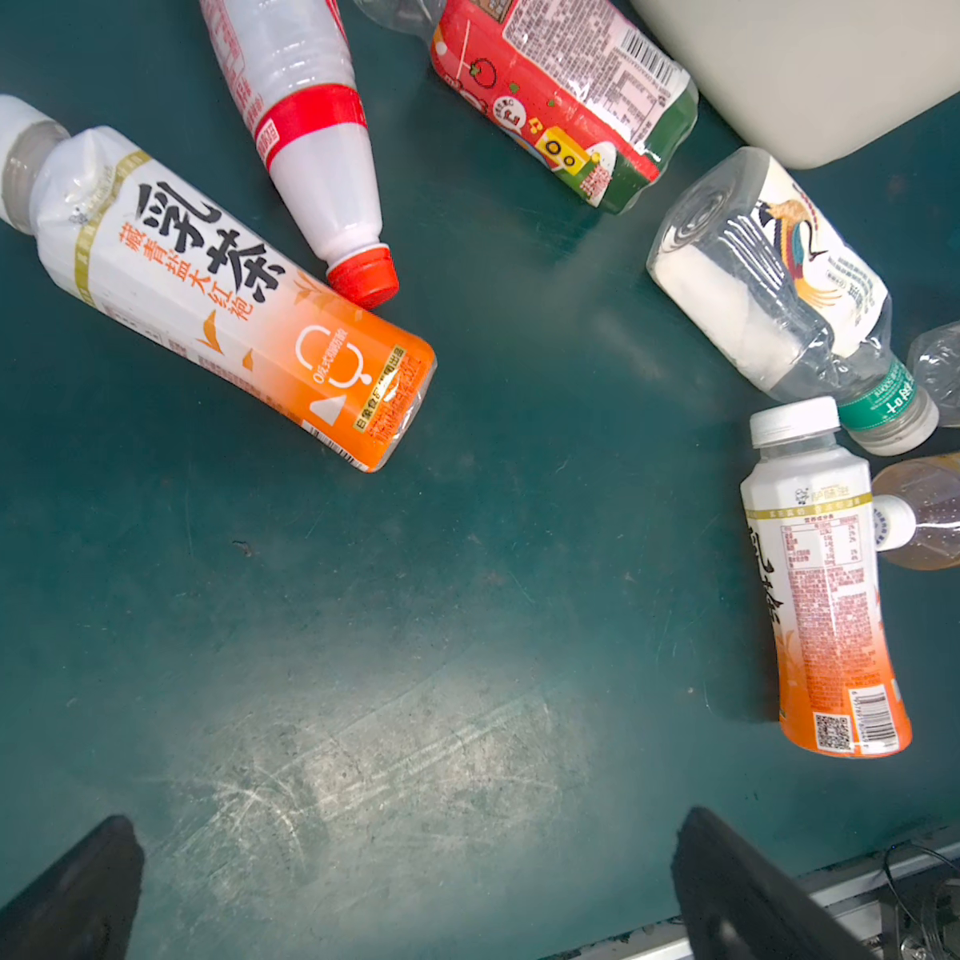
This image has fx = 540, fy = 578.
Q: If this photo were printed and then turned round through a half circle, which side would the orange-and-white bottle at 139,245 be on, left or right?
A: Right.
Q: Which side of the frame should the arm head for if it wants to avoid the orange-and-white bottle at 139,245: left or right?
A: Right.
Q: Cropping away the half of the image without the white red-capped bottle at 278,42, which half would be kept, right or left?
A: Left.
